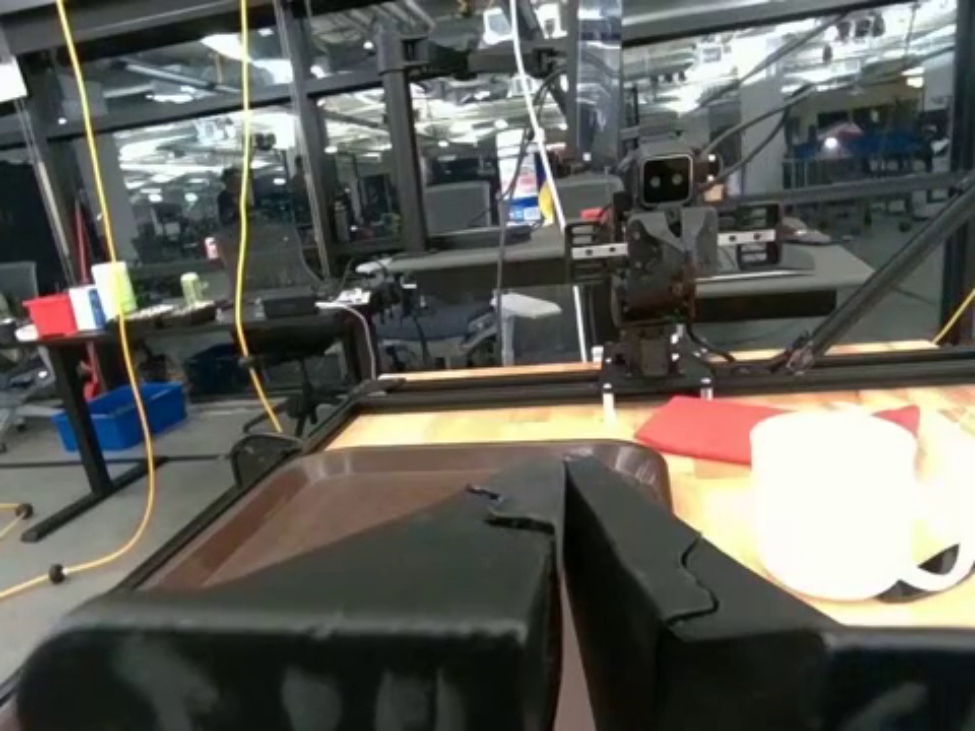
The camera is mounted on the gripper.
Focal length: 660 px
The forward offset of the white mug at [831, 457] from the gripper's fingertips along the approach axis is 0.24 m.
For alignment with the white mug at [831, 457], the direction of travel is right.
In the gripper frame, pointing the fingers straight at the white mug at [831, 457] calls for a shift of 0.19 m to the right and 0.12 m down.
